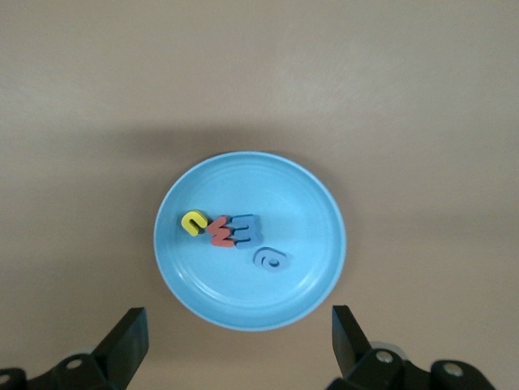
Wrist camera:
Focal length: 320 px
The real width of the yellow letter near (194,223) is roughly 1 inch.
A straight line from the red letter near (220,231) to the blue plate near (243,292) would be 3 inches long.
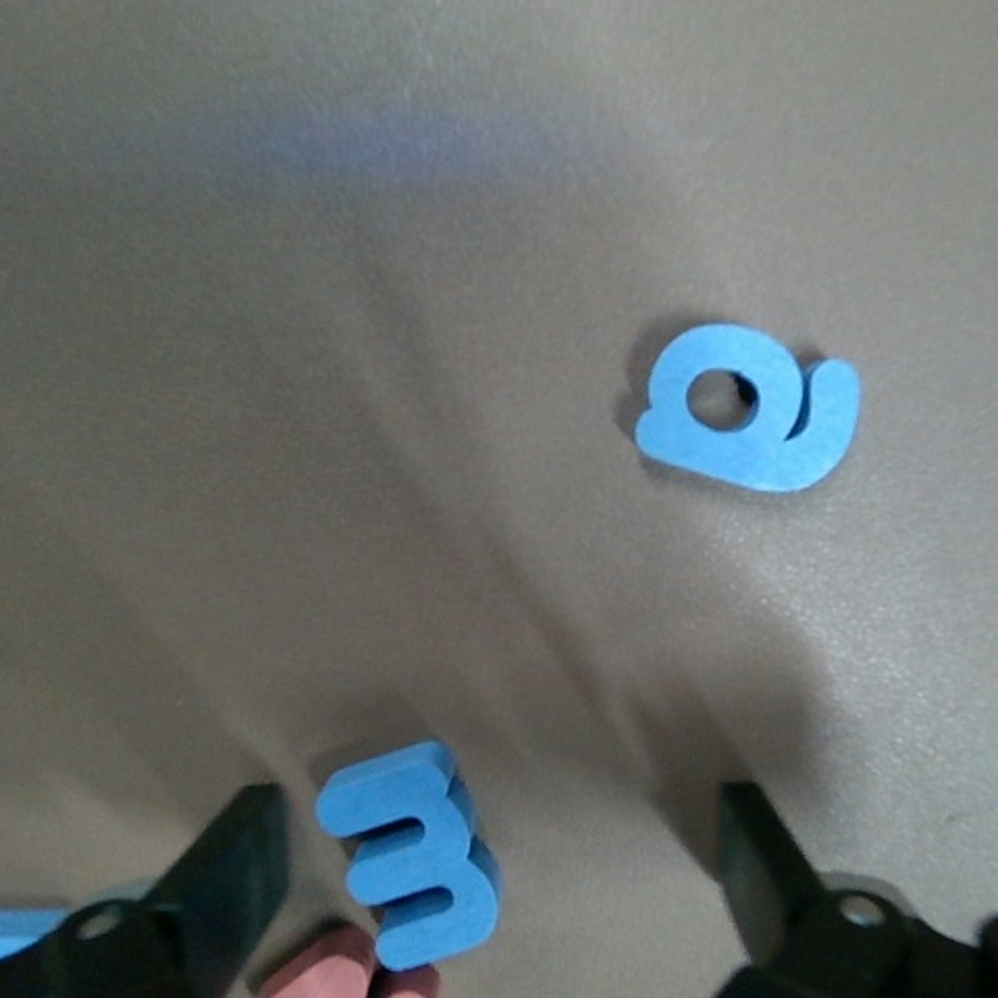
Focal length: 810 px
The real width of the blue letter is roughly 1 inch.
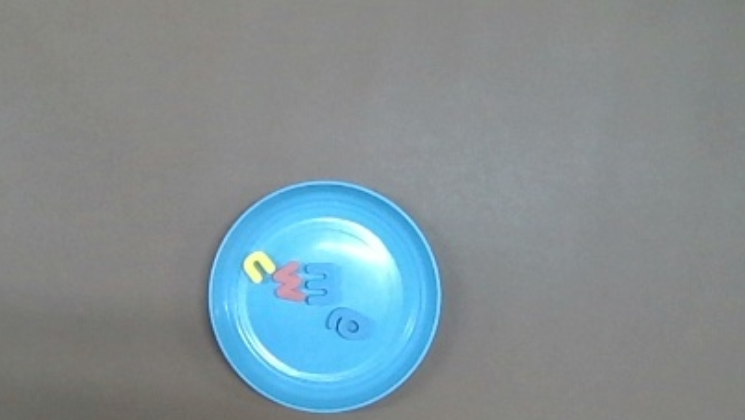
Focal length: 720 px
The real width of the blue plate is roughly 8 inches.
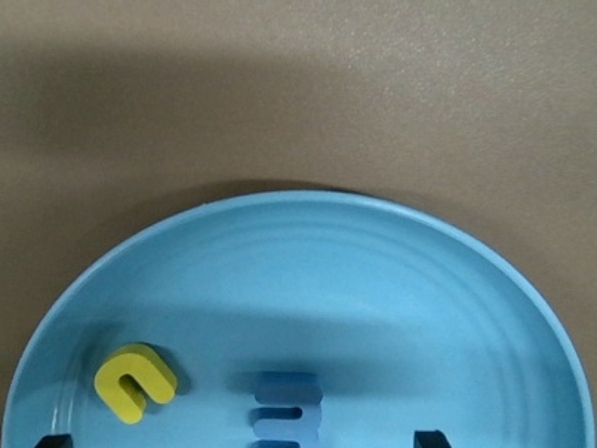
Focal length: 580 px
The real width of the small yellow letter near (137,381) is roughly 1 inch.
